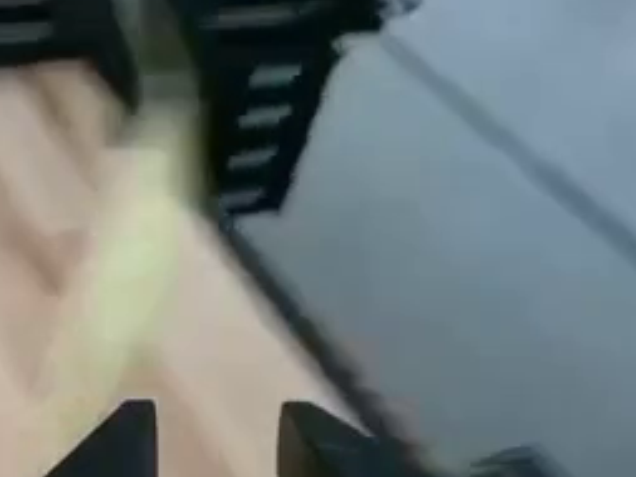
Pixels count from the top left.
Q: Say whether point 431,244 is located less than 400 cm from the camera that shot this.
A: yes
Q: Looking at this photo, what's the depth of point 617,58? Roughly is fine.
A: around 317 cm
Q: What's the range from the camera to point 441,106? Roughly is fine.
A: around 259 cm
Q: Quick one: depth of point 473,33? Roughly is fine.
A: around 302 cm
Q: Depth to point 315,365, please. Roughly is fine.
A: around 42 cm
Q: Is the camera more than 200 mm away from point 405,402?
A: yes
